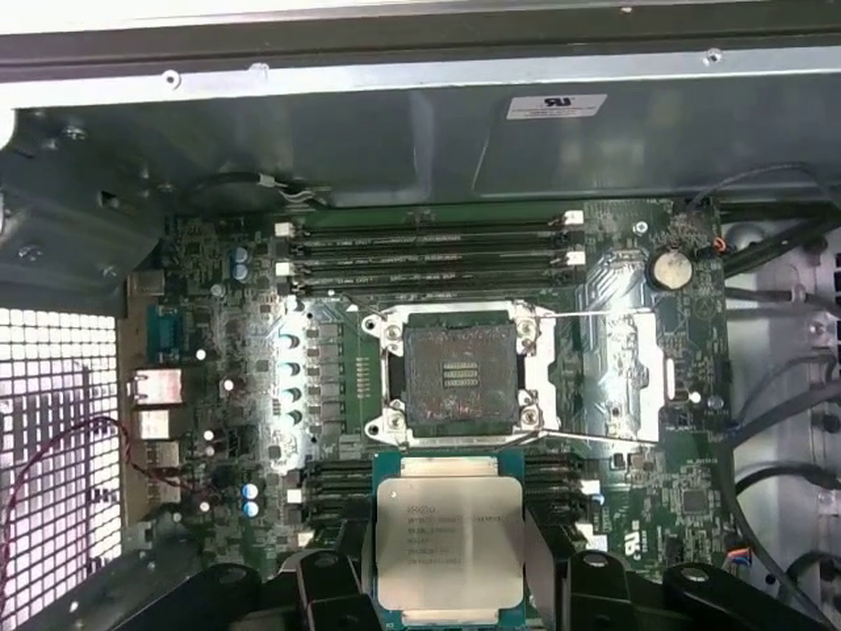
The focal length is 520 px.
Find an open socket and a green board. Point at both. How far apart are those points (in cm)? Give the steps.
Open socket: at (459, 373), depth ≈ 27.5 cm
Green board: at (209, 343), depth ≈ 28.1 cm
Gap in the image plane ≈ 13.6 cm
Depth gap = 28.1 - 27.5 = 0.6 cm
Distance = √(gap in the image plane² + depth gap²) = √(13.6² + 0.6²) = 13.6 cm
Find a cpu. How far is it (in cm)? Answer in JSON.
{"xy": [447, 542], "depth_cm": 14.7}
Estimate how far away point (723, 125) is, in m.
0.182
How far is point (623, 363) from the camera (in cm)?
27.7
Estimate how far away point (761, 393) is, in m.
0.287
